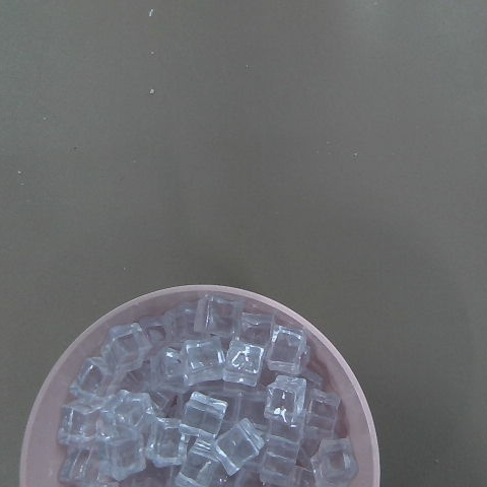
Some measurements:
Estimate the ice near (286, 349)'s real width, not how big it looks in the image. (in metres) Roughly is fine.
Just about 0.02 m.

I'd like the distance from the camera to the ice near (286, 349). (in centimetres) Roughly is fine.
That's 29 cm.

